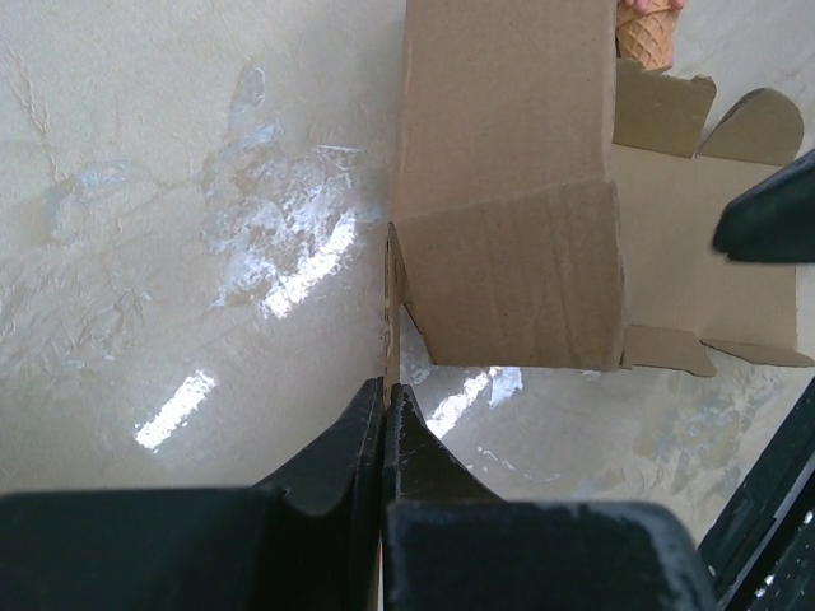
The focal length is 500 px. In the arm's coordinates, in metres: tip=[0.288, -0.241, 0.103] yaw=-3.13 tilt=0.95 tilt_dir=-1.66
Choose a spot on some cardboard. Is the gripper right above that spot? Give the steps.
Cardboard: at (522, 257)
Where the gripper would land: (368, 380)
Offset right in the image ≈ 0.030 m
Offset up in the image ≈ 0.035 m
Image right, in the arm's axes = (cos(yaw), sin(yaw)) = (cos(-3.13), sin(-3.13)) = (-1.000, -0.012)
Image up, in the arm's axes = (-sin(yaw), cos(yaw)) = (0.012, -1.000)
Move = offset right × image right + offset up × image up = 0.030 × (-1.000, -0.012) + 0.035 × (0.012, -1.000) = (-0.030, -0.035) m
New position = tip + move = (0.288, -0.241) + (-0.030, -0.035) = (0.258, -0.276) m
Distance to move = √((-0.030)² + (-0.035)²) = 0.046 m
Lined up (within 0.02 m)? 0.046 ≥ 0.02, so no
